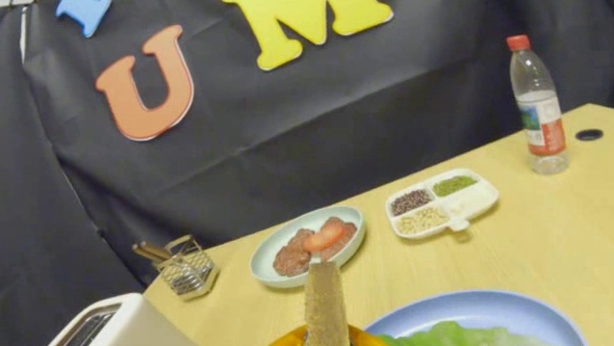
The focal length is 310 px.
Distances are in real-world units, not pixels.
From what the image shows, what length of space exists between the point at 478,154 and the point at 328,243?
0.385 m

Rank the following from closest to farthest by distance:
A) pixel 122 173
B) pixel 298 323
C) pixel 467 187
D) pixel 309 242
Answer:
pixel 298 323 < pixel 467 187 < pixel 309 242 < pixel 122 173

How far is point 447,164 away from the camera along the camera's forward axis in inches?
23.71

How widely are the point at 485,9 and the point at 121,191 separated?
3.864ft

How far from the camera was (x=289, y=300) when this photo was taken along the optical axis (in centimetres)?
38.2

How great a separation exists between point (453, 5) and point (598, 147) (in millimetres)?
526

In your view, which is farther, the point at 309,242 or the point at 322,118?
the point at 322,118

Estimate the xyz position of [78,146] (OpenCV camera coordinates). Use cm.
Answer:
(-75.2, -10.8, 79.9)

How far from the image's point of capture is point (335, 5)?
0.659m

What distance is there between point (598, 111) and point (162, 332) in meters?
0.910

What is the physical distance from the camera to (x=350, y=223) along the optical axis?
0.496 metres

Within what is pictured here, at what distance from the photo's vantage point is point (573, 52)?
22.23 inches

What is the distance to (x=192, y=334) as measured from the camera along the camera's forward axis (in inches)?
14.82

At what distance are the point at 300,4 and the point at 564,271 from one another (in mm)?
798

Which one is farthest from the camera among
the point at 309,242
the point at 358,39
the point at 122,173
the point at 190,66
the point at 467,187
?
the point at 122,173

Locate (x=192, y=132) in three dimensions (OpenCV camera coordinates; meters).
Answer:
(-0.303, -0.124, 0.777)

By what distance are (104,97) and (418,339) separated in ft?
3.306

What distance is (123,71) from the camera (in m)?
0.754

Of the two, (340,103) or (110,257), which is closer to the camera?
(340,103)

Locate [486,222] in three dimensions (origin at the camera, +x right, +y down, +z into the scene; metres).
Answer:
(0.230, 0.071, 0.348)

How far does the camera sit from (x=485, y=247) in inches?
11.93

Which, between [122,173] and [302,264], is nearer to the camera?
[302,264]

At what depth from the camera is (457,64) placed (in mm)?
656
